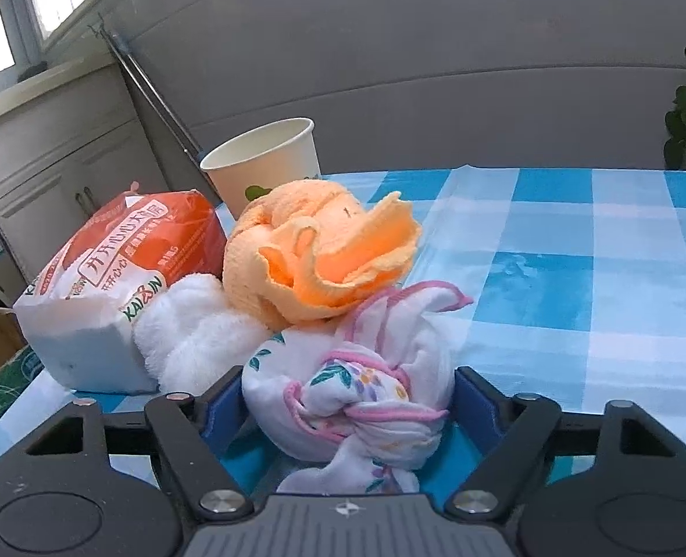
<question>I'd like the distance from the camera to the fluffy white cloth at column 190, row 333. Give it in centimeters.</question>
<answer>16.9 cm</answer>
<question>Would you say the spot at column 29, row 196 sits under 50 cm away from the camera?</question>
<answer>Nope</answer>
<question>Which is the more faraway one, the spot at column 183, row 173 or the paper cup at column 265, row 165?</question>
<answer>The spot at column 183, row 173</answer>
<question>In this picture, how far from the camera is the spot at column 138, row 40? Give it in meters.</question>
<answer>0.883 m</answer>
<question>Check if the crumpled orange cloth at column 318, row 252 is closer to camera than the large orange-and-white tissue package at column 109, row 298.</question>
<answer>Yep</answer>
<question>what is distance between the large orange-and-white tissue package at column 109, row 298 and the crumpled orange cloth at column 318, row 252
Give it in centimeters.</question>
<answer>11.3 cm</answer>
